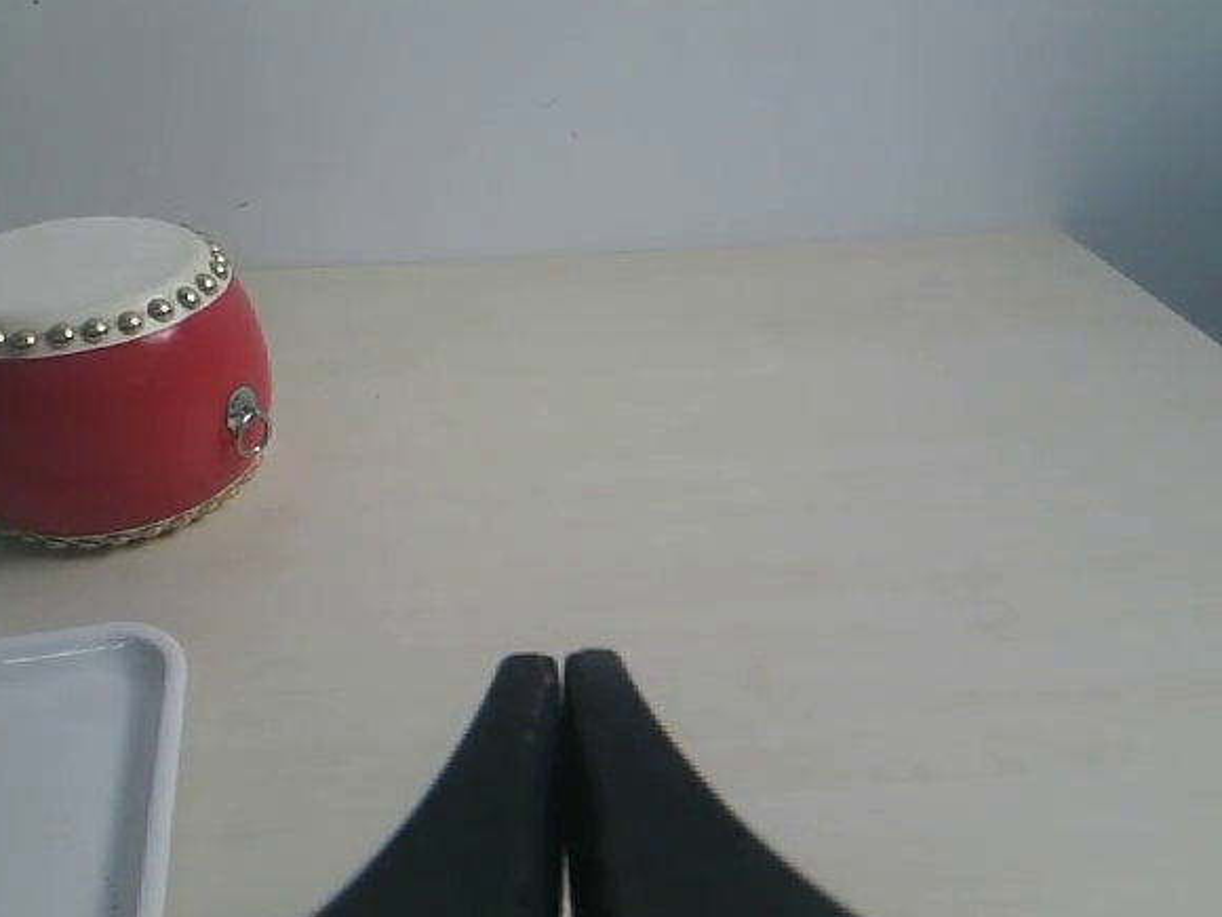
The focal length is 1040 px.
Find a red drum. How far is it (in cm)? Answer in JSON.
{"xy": [85, 376], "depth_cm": 38.4}
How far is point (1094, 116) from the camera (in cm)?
67.2
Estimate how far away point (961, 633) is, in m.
0.39
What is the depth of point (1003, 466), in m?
0.48
